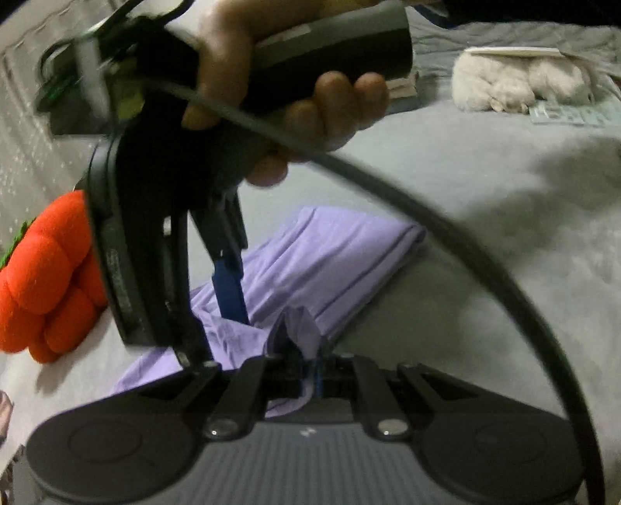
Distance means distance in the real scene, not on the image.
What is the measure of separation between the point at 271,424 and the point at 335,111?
4.83 inches

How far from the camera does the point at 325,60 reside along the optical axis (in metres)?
0.107

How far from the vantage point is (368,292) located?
0.654 ft

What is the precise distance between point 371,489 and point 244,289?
9.37 inches

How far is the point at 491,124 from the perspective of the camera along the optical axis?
33.5 cm

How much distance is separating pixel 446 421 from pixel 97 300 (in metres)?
0.568

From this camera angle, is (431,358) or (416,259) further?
(416,259)

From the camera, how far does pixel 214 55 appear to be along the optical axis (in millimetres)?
89

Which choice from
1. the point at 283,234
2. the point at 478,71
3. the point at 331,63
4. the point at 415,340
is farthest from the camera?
the point at 478,71

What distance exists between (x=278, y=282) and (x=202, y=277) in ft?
0.454

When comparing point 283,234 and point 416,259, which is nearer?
point 416,259

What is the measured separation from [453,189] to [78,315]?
597mm

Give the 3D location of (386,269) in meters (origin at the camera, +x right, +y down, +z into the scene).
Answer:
(0.058, -0.002, 0.208)

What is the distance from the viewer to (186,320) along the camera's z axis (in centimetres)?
12.7

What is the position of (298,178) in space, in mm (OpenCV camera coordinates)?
(-16, -155, 460)

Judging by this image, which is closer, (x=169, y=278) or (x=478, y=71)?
(x=169, y=278)

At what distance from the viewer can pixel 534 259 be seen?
0.503 feet

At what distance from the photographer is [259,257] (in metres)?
0.301

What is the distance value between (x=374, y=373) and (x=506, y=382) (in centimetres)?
8.7

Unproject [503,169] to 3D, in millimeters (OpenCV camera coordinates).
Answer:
(208, -109, 241)

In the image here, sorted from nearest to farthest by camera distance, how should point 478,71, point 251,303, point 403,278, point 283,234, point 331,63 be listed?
point 331,63 < point 403,278 < point 251,303 < point 283,234 < point 478,71

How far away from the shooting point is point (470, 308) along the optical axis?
157 millimetres

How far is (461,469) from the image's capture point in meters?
0.039
